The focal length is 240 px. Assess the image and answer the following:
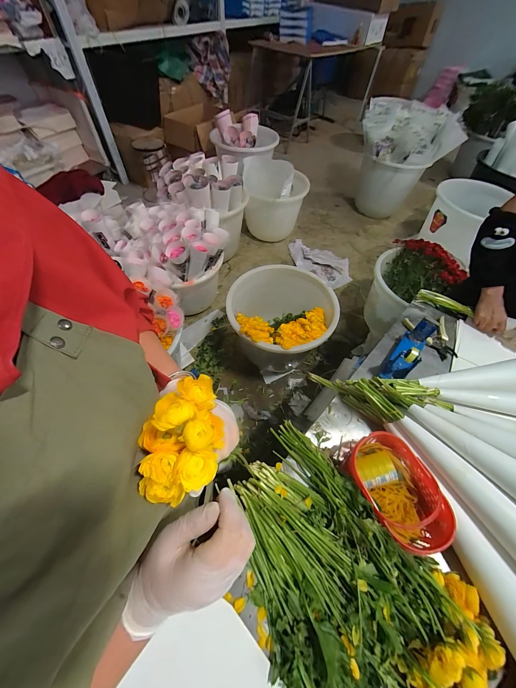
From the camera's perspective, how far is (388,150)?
6.996 feet

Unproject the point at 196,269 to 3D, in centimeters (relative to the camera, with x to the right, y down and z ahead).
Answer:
(-33.6, -40.5, 133.3)

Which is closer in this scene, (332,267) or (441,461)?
(441,461)

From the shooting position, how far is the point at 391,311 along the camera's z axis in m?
1.453

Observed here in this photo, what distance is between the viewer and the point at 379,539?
43.5cm

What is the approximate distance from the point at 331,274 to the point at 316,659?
2.104m

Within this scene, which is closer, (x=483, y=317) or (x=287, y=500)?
(x=287, y=500)

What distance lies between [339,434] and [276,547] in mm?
275

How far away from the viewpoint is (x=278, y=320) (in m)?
1.550

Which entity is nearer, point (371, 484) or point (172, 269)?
point (371, 484)

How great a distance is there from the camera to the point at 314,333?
1161mm

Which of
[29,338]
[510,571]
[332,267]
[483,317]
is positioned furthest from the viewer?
[332,267]

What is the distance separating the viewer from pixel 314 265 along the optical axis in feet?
7.050

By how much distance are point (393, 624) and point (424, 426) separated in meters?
0.337

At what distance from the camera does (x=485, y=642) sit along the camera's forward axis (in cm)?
34.1

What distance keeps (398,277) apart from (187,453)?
72.53 inches

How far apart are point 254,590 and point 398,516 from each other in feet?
1.014

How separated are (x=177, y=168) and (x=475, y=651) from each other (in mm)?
2414

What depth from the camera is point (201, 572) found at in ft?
0.658

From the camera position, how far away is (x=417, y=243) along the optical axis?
152.8 centimetres

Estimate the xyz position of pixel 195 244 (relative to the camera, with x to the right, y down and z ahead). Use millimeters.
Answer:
(-317, -506, 1243)

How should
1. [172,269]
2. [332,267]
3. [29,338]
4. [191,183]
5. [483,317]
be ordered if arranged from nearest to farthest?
[29,338] → [483,317] → [172,269] → [191,183] → [332,267]

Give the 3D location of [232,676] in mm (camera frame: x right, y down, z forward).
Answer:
(-41, 546, 402)
